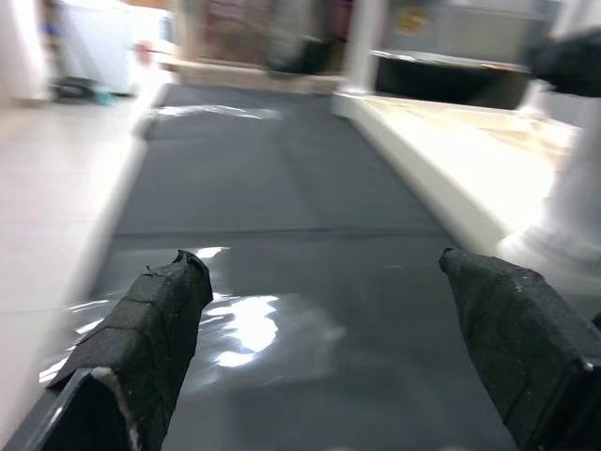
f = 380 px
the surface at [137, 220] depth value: 11 inches
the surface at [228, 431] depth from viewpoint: 6 inches
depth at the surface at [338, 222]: 12 inches
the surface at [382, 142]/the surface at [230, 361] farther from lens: the surface at [382, 142]
